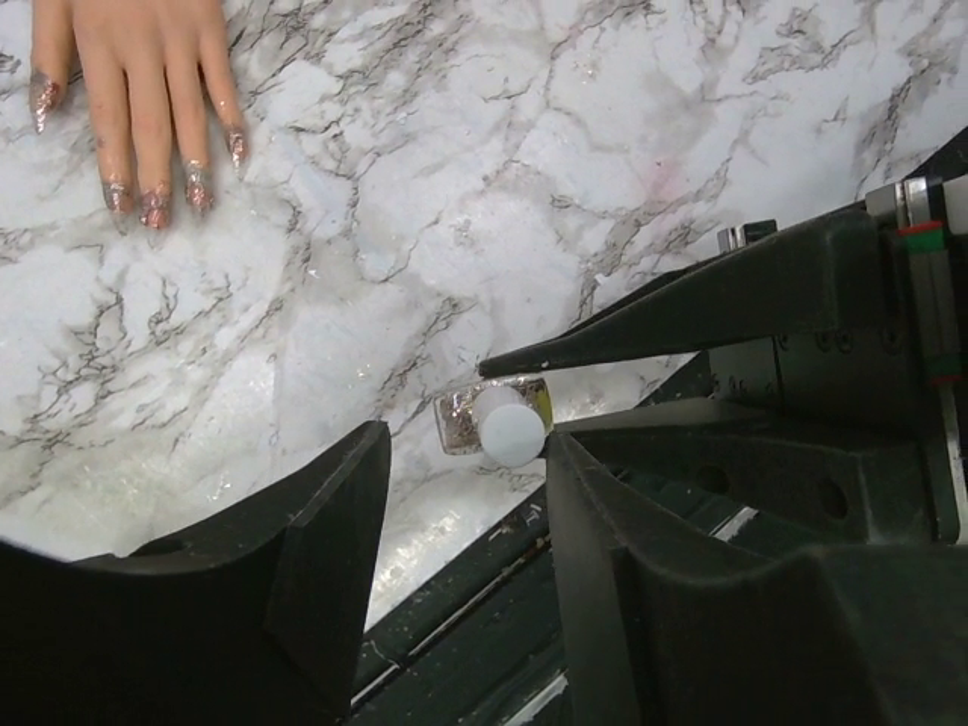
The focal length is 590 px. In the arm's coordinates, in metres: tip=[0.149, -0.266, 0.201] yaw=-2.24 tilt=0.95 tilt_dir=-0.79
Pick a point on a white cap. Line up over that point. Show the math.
White cap: at (508, 424)
Spot straight below the gripper: (453, 440)
Offset right in the image: about 0.009 m
Offset up in the image: about 0.006 m
Image right, in the arm's axes = (cos(yaw), sin(yaw)) = (cos(-2.24), sin(-2.24)) = (-0.620, -0.784)
Image up, in the arm's axes = (-sin(yaw), cos(yaw)) = (0.784, -0.620)
Move = offset right * image right + offset up * image up = 0.009 * (-0.620, -0.784) + 0.006 * (0.784, -0.620) = (-0.001, -0.011) m
Goal = tip + move = (0.149, -0.266) + (-0.001, -0.011) = (0.148, -0.277) m
Length of the move = sqrt((-0.001)^2 + (-0.011)^2) = 0.011 m
Lined up to begin with (within 0.02 m)? 0.011 < 0.02, so yes
